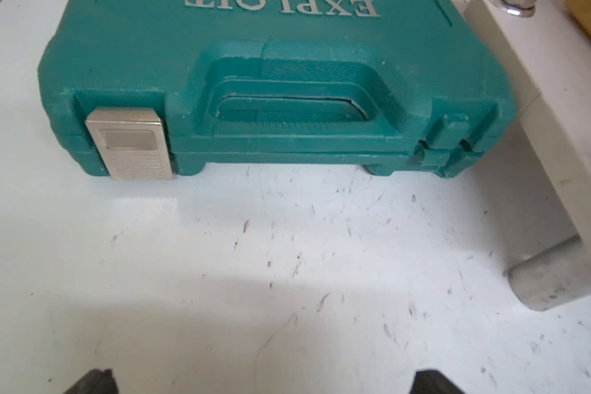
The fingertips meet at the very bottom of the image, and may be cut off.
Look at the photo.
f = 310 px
Is the chrome leg located at 556,276 still farther away than 3.7 inches along the line the tool tip is pointing? Return JSON. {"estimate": false}
left or right to line up w/ the chrome leg located at 556,276? Return JSON. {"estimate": "right"}
